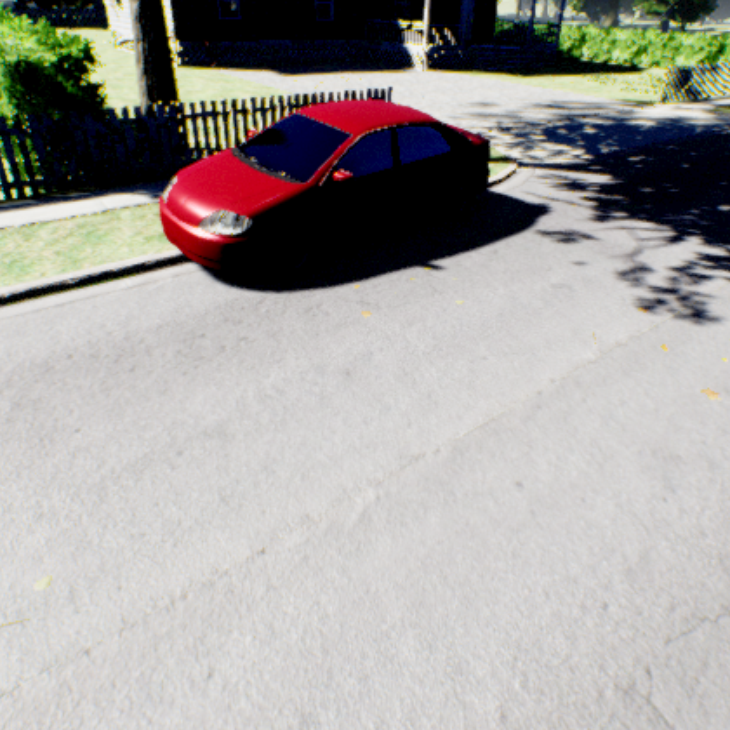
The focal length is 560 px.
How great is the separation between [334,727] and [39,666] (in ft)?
5.01

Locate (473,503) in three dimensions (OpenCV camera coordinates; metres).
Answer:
(0.75, 0.92, 3.94)

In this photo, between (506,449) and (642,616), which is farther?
(506,449)

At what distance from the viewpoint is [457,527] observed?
12.4ft

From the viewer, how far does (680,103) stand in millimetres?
18302

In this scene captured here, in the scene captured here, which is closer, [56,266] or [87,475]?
[87,475]

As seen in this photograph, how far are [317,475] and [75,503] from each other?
62.9 inches

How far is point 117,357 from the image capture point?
5319 millimetres

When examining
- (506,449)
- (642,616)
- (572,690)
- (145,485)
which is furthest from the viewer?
(506,449)

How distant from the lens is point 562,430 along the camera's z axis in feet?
14.9

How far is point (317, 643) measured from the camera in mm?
3185

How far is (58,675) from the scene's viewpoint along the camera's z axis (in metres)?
3.07

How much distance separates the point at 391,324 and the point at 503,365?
4.14 feet

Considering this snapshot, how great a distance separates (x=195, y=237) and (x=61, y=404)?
2346 millimetres

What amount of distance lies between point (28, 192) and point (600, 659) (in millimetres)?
10122

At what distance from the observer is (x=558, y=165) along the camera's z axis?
1118cm

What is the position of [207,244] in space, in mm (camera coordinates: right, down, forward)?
(-1752, -1383, 6171)

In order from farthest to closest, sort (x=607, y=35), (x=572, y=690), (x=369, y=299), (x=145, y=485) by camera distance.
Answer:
(x=607, y=35) > (x=369, y=299) > (x=145, y=485) > (x=572, y=690)

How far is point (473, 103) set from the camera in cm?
1767

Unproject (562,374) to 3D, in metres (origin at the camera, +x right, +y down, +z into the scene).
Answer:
(1.84, 0.06, 5.16)

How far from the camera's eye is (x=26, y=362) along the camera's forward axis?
5244 mm

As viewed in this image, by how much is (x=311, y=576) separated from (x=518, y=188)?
8.39m

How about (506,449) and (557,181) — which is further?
(557,181)
